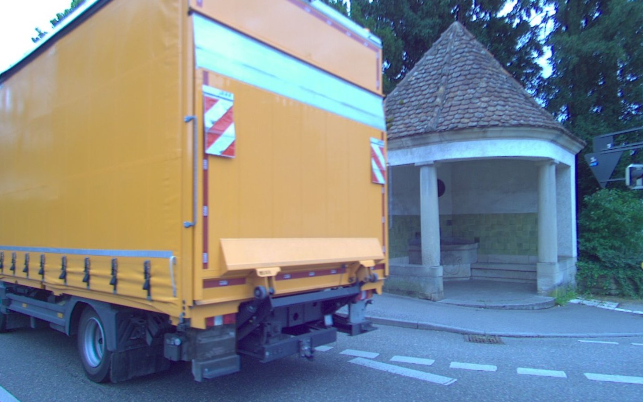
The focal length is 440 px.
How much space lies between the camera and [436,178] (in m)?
4.26

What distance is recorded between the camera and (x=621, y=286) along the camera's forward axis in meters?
9.90

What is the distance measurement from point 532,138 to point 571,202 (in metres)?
2.86

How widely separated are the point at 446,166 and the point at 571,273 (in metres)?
6.92

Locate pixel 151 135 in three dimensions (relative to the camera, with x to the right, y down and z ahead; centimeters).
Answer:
(-129, -48, 332)

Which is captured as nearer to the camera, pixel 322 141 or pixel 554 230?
pixel 322 141

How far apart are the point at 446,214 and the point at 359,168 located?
5.22 feet

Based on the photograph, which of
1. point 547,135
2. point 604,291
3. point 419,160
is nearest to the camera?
point 419,160

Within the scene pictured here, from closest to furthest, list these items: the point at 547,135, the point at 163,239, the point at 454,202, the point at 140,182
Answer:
1. the point at 163,239
2. the point at 140,182
3. the point at 454,202
4. the point at 547,135

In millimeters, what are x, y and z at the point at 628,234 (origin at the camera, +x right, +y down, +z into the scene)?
(7195, 776, 10341)

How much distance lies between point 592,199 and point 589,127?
180 centimetres

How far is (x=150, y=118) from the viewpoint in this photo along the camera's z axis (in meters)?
3.36

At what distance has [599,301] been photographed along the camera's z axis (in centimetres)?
901

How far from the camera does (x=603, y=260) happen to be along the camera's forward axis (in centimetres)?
1044

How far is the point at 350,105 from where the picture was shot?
3.20m

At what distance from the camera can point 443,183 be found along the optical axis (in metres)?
4.48

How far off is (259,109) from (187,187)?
0.90 m

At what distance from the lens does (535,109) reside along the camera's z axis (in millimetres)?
8559

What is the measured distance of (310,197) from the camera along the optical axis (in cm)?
279

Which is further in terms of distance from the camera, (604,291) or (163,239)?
(604,291)

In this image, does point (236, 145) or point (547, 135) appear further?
point (547, 135)

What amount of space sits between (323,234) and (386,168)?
3.11ft

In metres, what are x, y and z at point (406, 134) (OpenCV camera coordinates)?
(0.73, -0.55, 3.81)
